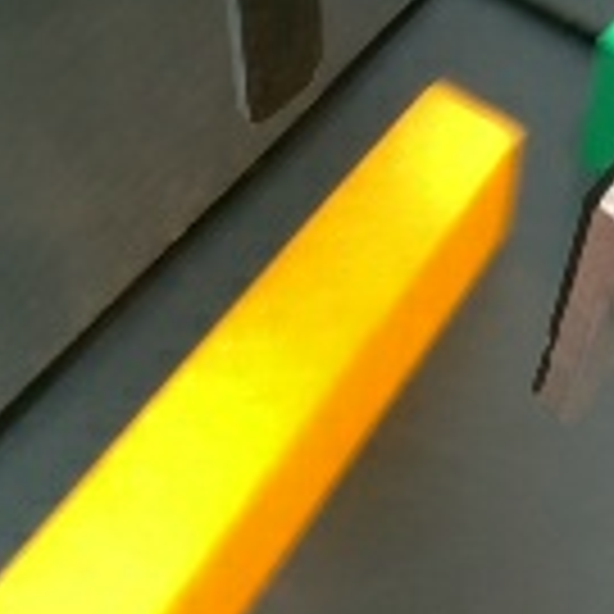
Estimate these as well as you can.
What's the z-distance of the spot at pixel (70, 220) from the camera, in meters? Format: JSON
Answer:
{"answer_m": 0.250}
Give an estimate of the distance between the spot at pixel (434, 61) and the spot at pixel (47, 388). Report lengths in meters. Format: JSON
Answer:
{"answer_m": 0.198}
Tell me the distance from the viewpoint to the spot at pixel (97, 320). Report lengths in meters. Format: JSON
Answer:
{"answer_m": 0.263}
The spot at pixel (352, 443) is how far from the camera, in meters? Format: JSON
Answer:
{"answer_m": 0.222}
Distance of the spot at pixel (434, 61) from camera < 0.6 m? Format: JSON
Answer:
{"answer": true}
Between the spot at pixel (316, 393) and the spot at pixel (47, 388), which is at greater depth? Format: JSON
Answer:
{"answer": "spot at pixel (47, 388)"}
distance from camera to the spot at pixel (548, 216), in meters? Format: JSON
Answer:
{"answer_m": 0.274}
